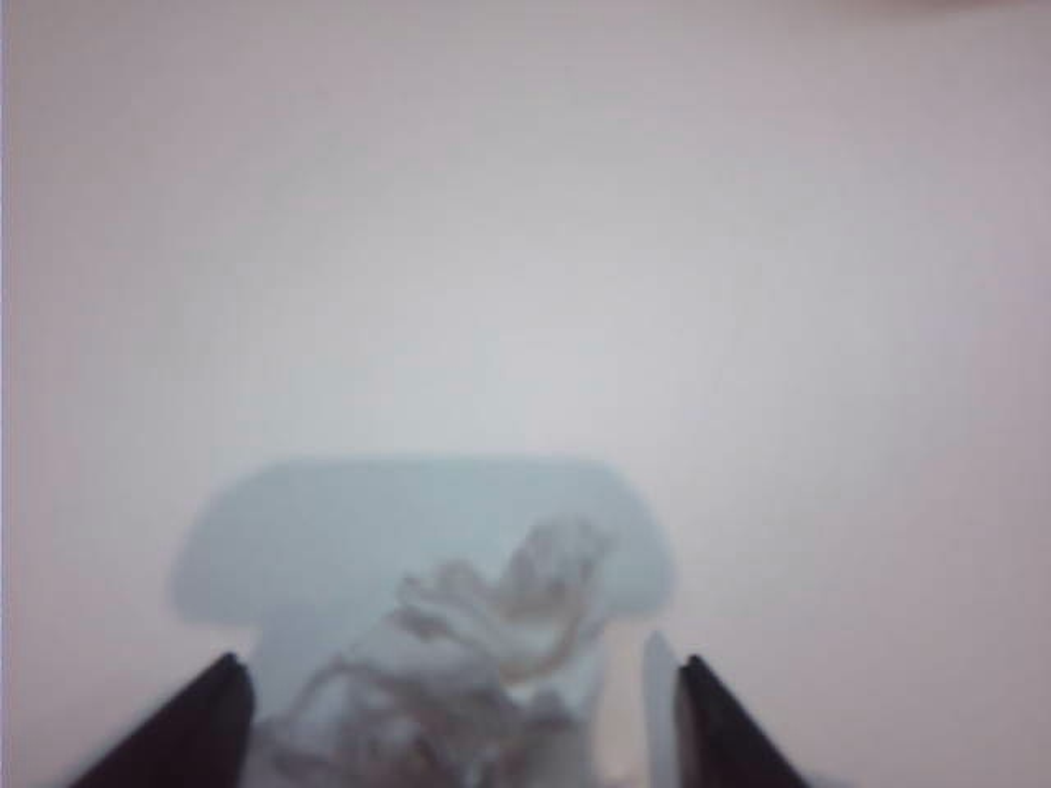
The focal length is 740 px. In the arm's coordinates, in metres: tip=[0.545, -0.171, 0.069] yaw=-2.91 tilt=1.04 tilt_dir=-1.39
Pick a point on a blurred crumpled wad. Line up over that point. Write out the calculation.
Blurred crumpled wad: pixel (495, 618)
Going straight down, the gripper lands at: (464, 699)
Error right in the picture: about 0.004 m
Error up in the picture: about 0.012 m
Picture right, in the arm's axes = (cos(yaw), sin(yaw)) = (cos(-2.91), sin(-2.91)) = (-0.973, -0.230)
Picture up, in the arm's axes = (-sin(yaw), cos(yaw)) = (0.230, -0.973)
Move = error right * picture right + error up * picture up = 0.004 * (-0.973, -0.230) + 0.012 * (0.230, -0.973) = (-0.001, -0.013) m
Target = tip + move = (0.545, -0.171) + (-0.001, -0.013) = (0.544, -0.184) m
Distance to move = sqrt((-0.001)^2 + (-0.013)^2) = 0.013 m
Lined up already (within 0.02 m)? 0.013 < 0.02, so yes
